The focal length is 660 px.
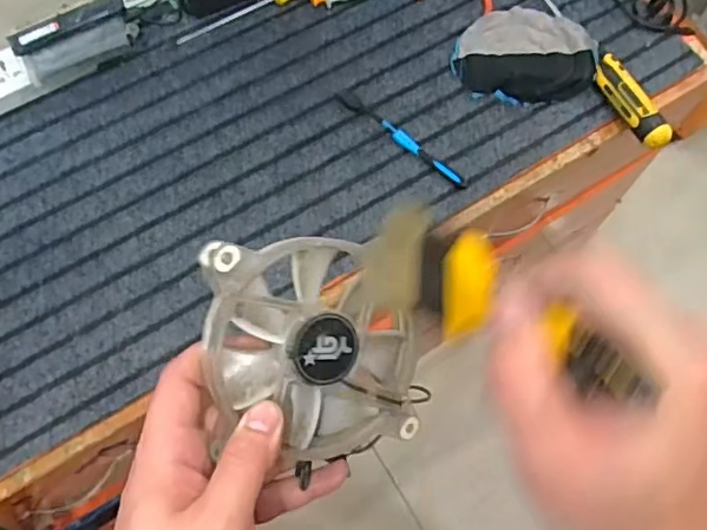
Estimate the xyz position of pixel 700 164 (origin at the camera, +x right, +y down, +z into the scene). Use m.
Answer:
(0.901, -0.260, 1.687)

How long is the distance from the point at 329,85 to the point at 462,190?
0.209m

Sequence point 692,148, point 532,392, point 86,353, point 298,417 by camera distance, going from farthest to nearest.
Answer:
point 692,148
point 86,353
point 298,417
point 532,392

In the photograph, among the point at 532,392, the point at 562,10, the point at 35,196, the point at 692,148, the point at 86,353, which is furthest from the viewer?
the point at 692,148

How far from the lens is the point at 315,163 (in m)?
0.782

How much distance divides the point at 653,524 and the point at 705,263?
1.666 metres

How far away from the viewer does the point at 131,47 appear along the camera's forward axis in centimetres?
82.2

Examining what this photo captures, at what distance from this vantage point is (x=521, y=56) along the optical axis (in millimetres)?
816

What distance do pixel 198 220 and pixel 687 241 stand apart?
1412mm

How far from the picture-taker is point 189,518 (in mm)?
305

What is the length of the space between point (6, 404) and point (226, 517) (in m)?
0.482

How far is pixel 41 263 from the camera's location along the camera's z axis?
0.739m

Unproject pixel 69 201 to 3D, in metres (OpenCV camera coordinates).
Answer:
(-0.321, -0.072, 0.764)

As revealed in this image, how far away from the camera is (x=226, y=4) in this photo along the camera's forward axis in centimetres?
83.7

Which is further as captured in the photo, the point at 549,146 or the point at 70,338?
the point at 549,146

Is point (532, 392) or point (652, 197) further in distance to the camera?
point (652, 197)

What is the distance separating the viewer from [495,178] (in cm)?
77.6

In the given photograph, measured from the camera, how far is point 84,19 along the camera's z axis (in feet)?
2.557

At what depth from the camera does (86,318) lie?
71.7 cm

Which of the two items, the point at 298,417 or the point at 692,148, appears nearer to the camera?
the point at 298,417

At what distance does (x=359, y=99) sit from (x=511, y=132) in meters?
0.188

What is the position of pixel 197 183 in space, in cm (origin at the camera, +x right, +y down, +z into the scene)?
(-17.8, -9.3, 76.9)
